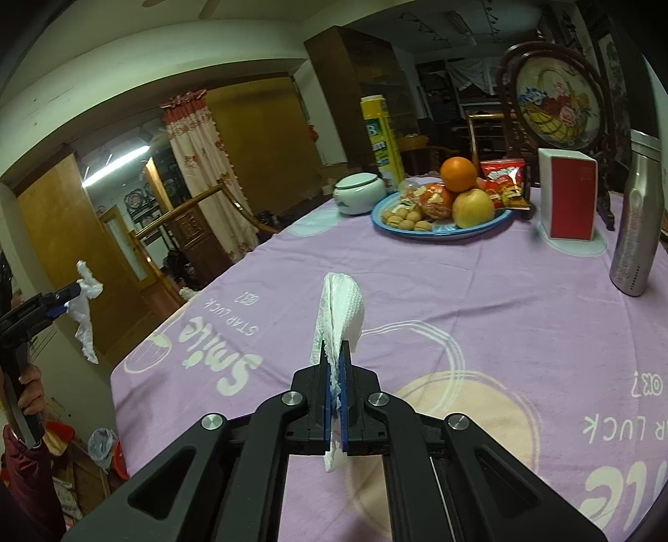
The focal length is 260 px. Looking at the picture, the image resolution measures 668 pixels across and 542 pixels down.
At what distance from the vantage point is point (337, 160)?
8.054 feet

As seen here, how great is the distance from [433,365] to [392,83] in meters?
3.286

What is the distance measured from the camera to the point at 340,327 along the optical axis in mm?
130

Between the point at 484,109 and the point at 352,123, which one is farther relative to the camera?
the point at 484,109

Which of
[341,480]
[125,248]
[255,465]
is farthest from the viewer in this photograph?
[125,248]

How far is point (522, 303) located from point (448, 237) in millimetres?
189

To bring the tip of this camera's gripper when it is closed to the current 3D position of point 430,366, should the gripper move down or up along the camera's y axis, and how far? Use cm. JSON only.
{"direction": "down", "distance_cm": 4.5}

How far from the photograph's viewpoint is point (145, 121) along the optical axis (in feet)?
5.929

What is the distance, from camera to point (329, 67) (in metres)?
1.772

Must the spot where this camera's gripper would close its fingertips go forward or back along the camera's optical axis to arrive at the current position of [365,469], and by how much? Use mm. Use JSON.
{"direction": "forward", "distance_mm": 39}

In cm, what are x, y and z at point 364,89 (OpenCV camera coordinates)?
(26.9, -181.1, 186.9)

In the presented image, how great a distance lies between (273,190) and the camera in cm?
216.3

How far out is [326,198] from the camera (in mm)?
2307

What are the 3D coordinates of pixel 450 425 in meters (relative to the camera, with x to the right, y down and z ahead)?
(0.034, 0.042, 0.062)

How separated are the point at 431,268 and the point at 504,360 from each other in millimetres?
188

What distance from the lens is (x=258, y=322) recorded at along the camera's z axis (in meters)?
0.388

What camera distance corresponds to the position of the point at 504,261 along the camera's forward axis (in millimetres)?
317

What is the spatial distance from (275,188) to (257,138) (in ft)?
1.649

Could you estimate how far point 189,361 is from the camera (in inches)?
13.96

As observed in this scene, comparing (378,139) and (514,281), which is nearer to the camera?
(514,281)

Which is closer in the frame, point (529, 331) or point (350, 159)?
point (529, 331)

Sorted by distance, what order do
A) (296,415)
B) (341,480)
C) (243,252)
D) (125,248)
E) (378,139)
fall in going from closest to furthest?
(296,415), (341,480), (378,139), (243,252), (125,248)

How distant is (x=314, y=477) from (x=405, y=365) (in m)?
0.140

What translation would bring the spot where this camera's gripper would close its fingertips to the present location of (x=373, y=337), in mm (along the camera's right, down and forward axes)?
(43, 25, 163)

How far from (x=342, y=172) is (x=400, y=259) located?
82.13 inches

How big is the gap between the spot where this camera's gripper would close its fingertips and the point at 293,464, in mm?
143

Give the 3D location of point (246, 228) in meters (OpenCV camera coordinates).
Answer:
(-0.712, -0.455, 1.958)
